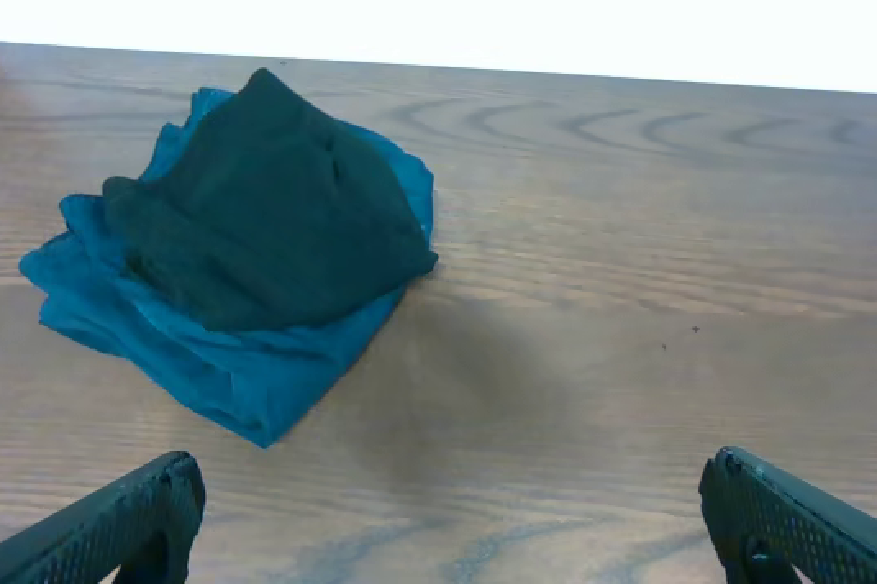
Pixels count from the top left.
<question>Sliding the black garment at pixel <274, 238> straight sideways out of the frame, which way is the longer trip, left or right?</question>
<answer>right</answer>
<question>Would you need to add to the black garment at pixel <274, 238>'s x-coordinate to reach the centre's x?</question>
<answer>yes</answer>
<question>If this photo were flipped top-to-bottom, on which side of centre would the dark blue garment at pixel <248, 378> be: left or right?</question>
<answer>left</answer>
